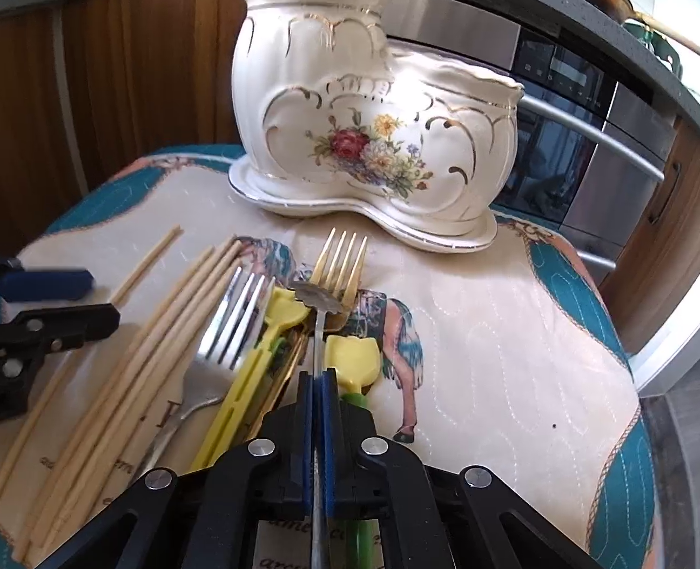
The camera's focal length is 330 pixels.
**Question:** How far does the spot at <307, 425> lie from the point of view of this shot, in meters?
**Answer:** ~0.088 m

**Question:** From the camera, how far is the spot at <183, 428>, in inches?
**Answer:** ~4.2 in

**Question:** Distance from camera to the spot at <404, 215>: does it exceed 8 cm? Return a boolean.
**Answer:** true

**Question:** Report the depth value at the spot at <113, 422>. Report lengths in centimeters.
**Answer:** ~9.9 cm

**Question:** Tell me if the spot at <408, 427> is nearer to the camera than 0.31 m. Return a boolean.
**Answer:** true

